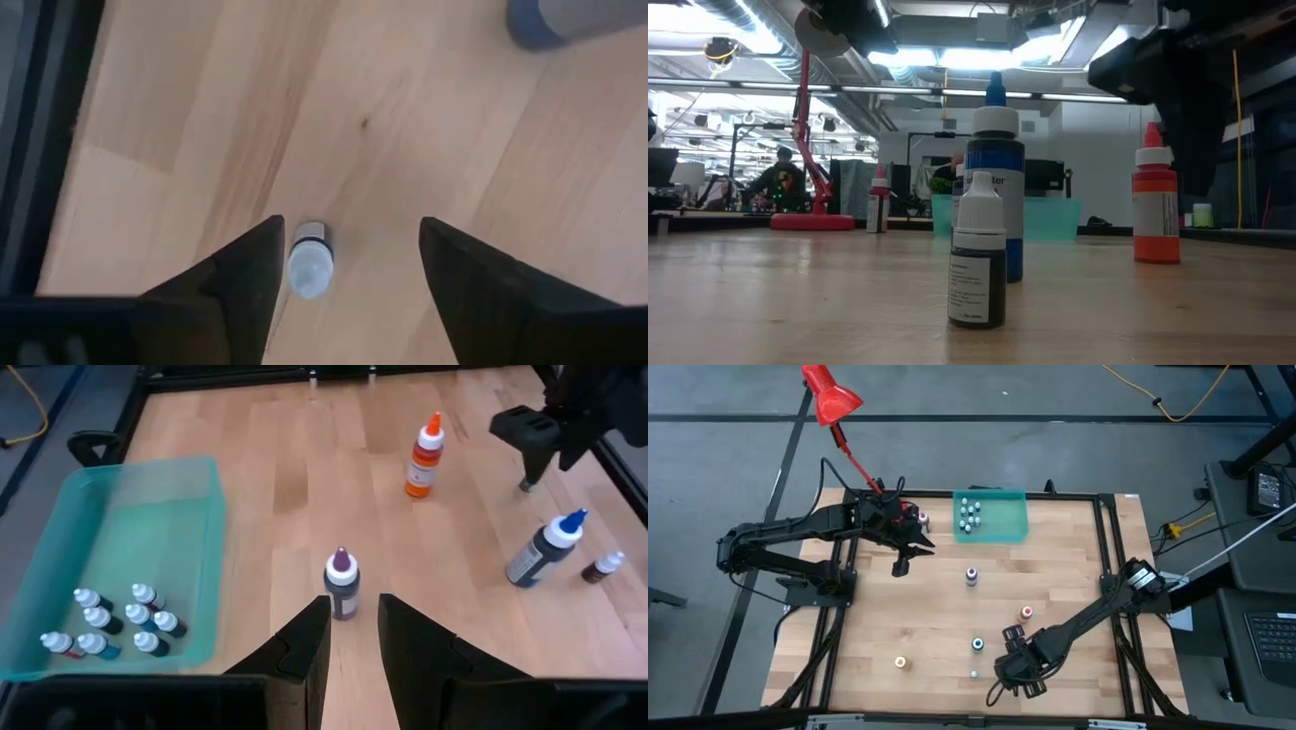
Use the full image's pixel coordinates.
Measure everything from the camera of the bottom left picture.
Does the extended centerline of the gripper come within 3 centimeters of the purple bottle at (x=342, y=582)? True or false?
Answer: false
In the direction the gripper is pointing, how far off is the purple bottle at (x=342, y=582) in centimeters?
Answer: around 16.5 centimeters
